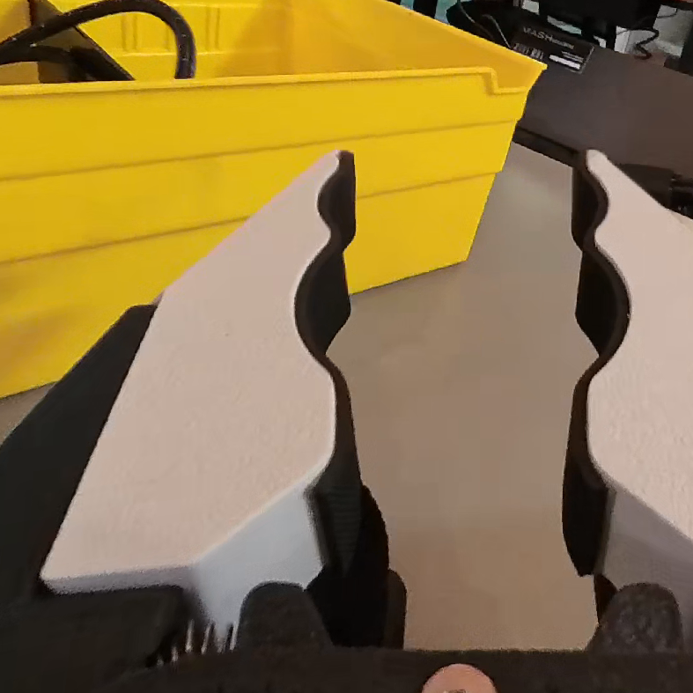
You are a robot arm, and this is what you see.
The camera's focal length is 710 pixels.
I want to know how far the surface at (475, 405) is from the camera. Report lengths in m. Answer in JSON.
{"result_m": 0.259}
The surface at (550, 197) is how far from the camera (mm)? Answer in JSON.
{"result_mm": 422}
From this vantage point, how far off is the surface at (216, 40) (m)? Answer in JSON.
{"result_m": 0.388}
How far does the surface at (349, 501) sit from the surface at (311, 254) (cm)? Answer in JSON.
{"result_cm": 3.7}
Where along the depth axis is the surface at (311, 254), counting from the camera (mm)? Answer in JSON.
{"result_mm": 104}
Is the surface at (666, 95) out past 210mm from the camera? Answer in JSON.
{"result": true}
